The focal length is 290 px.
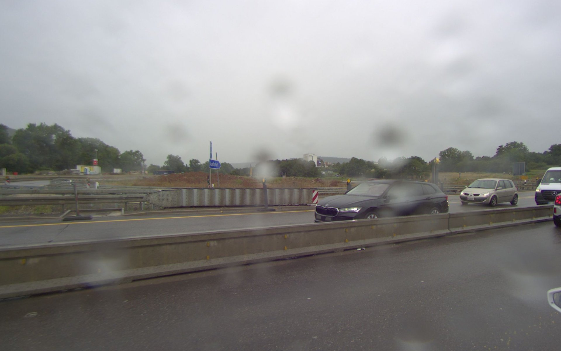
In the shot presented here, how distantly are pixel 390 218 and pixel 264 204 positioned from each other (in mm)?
7503

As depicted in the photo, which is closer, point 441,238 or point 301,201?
point 441,238

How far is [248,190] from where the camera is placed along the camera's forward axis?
14.5 meters

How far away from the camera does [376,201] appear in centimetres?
671

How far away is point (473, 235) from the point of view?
8114 millimetres

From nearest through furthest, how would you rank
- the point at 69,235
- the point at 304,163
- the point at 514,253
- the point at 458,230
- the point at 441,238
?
the point at 441,238
the point at 458,230
the point at 514,253
the point at 69,235
the point at 304,163

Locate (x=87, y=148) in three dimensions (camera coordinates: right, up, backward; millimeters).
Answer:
(-13542, 1970, -19969)

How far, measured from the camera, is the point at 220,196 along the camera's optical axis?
14.1 m

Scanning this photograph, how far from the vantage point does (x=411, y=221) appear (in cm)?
726

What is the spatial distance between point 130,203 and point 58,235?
11.6 ft

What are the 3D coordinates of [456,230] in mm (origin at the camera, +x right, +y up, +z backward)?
(4974, -1458, -8240)

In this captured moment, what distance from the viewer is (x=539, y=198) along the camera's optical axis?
9.29 metres

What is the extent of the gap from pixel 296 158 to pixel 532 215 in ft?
32.4

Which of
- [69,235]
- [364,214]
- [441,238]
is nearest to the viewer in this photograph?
[364,214]

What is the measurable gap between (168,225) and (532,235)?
37.9ft

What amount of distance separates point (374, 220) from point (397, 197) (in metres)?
0.96

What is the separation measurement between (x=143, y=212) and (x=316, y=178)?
8636 millimetres

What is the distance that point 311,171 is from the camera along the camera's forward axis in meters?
15.6

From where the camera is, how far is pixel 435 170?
2078 cm

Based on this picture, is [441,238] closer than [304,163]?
Yes

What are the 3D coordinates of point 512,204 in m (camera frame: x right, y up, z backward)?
(7.88, -0.89, -9.86)

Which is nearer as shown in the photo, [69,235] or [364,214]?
[364,214]

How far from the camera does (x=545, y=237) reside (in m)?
9.20
